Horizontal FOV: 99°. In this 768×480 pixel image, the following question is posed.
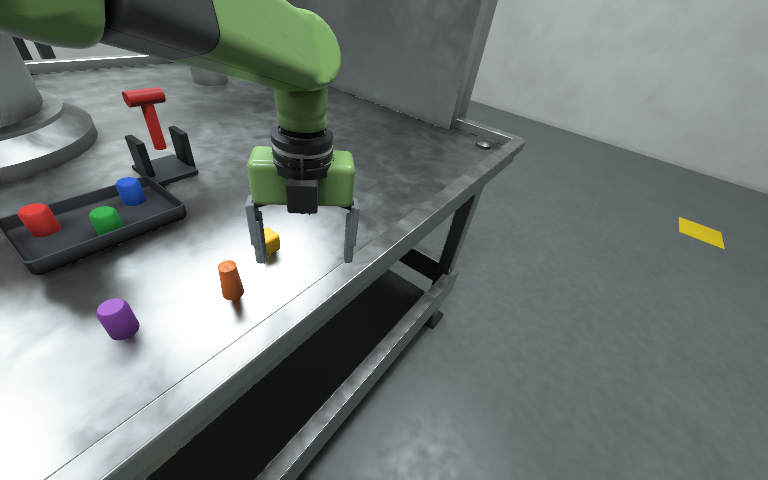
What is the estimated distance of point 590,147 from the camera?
3927 mm

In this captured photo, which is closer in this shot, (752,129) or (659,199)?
(659,199)

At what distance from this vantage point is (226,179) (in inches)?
28.41

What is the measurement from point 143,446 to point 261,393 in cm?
83.8

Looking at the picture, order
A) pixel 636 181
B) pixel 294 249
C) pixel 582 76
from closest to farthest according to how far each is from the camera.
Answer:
pixel 294 249 → pixel 636 181 → pixel 582 76

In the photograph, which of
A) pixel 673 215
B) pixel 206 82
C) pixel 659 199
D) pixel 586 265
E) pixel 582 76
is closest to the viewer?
pixel 206 82

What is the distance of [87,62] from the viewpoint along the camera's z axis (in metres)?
1.137

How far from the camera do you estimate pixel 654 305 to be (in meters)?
1.914

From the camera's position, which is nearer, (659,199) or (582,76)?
(659,199)

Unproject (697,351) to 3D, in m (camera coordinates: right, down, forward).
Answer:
(1.615, 0.574, 1.686)

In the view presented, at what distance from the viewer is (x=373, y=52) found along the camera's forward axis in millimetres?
1172

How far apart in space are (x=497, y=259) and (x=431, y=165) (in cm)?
133.0

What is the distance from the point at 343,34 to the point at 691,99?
4.213 meters

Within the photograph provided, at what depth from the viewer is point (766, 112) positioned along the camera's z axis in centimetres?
324.1

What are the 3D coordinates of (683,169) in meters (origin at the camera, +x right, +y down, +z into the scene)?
(3.431, -0.808, 3.748)

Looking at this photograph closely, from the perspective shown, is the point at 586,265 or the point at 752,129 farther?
the point at 752,129

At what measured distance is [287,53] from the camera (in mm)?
239

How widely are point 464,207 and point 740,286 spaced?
2322mm

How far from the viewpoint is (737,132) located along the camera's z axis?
341.9 centimetres

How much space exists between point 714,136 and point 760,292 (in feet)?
7.552

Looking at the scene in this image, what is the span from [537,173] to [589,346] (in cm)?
197.5

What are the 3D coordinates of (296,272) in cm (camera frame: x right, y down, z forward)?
(-14.3, 5.3, 53.4)

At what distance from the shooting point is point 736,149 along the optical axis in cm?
347.9
